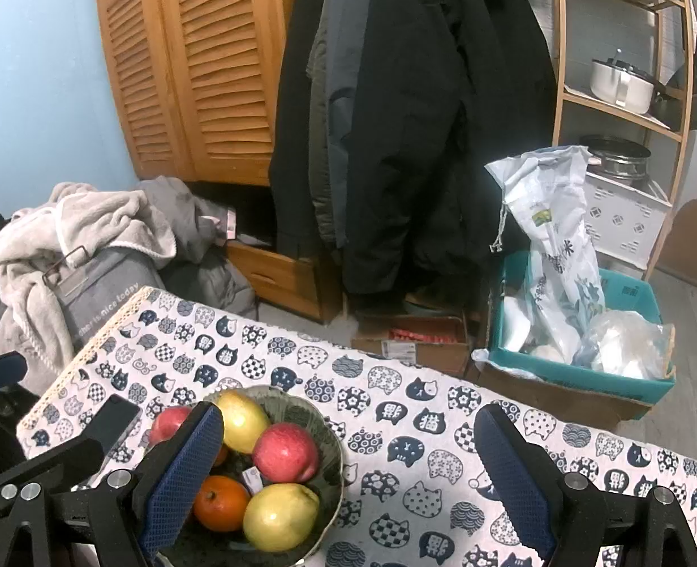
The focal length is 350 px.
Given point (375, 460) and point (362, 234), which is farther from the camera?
point (362, 234)

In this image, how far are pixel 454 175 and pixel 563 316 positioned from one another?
0.305 m

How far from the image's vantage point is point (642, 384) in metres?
0.390

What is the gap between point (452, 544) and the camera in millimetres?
262

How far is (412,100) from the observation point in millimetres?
466

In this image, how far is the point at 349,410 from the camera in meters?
0.406

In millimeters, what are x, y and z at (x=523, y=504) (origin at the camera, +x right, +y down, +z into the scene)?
(45, 55, 67)

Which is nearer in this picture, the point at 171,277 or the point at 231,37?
the point at 231,37

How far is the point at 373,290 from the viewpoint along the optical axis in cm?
64.8

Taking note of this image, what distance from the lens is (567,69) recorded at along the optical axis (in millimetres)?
628

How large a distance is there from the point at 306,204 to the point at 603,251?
0.632 m

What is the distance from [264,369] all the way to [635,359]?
1.975ft

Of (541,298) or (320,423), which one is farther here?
(541,298)

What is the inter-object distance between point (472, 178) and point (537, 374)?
1.078ft

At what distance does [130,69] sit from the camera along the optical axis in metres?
0.762

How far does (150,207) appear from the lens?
671 mm

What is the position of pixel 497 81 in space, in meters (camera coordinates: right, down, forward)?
(0.234, -0.328, 0.454)
